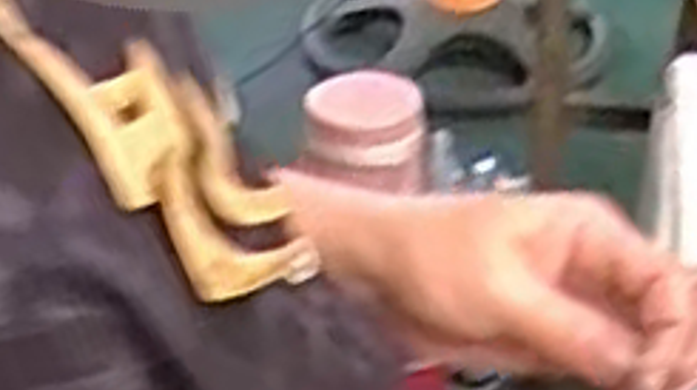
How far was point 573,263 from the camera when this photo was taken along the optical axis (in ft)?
1.902

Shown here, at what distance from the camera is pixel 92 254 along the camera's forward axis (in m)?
0.251

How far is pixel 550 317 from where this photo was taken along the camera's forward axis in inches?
21.89

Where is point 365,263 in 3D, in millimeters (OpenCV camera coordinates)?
(6, 23, 577)

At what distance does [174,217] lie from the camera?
37.9cm

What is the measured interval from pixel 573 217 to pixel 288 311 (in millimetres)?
142

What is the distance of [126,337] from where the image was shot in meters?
0.263

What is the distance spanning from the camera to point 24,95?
0.269 m

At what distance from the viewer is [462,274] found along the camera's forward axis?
0.572 meters

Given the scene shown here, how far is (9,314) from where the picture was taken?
242 mm

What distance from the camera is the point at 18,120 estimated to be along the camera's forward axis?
261 millimetres

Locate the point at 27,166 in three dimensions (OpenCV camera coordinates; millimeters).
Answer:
(-48, -4, 255)

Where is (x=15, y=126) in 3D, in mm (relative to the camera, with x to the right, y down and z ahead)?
(-51, -11, 260)
